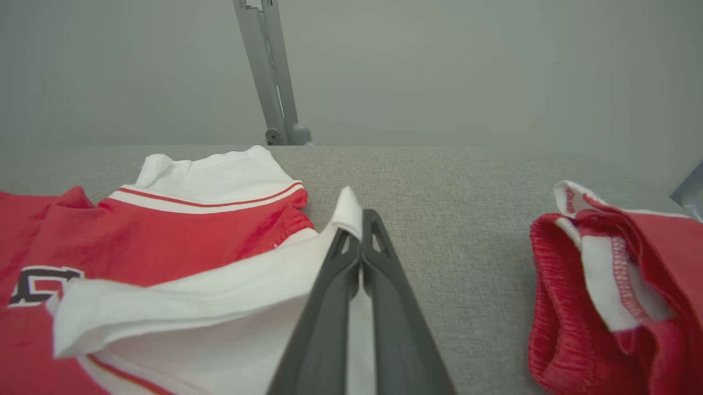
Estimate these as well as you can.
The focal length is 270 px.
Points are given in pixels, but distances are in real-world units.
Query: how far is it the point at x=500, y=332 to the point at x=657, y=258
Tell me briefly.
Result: Straight line: 78 mm.
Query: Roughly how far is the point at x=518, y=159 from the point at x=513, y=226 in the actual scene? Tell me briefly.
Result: roughly 123 mm
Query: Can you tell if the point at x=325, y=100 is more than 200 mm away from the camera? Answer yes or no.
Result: Yes.
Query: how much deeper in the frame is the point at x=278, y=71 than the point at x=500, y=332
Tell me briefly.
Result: Roughly 394 mm.
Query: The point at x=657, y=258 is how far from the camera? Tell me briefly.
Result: Its depth is about 102 mm.
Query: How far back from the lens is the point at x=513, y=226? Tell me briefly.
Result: I'd say 206 mm.
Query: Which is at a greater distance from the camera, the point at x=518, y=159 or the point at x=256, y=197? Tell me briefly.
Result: The point at x=518, y=159 lies farther out.
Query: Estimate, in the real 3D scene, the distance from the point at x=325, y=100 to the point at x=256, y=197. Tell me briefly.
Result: About 408 mm apart.
